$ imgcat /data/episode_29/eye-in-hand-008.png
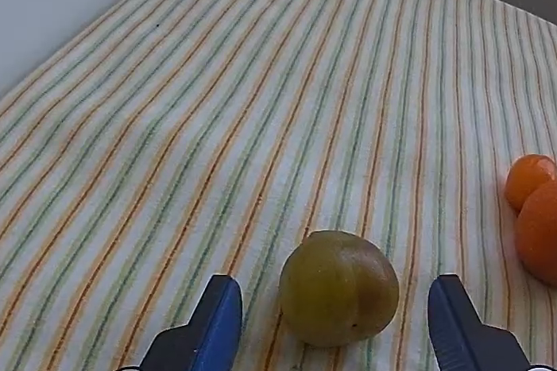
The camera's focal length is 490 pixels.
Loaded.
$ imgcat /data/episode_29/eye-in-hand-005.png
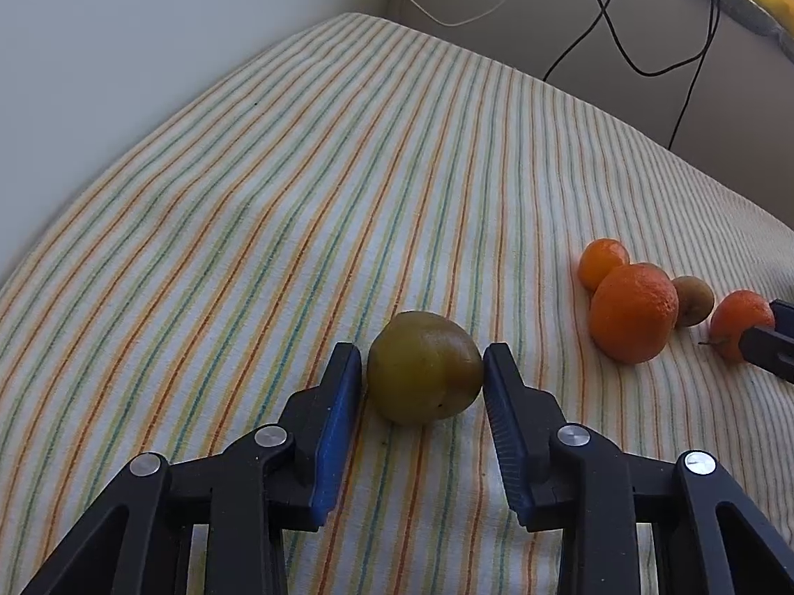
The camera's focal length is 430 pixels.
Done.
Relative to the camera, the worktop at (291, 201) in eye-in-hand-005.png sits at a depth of 161 mm.
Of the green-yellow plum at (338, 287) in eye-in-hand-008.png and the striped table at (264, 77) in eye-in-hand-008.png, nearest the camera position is the green-yellow plum.
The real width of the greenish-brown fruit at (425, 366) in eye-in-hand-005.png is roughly 30 mm.
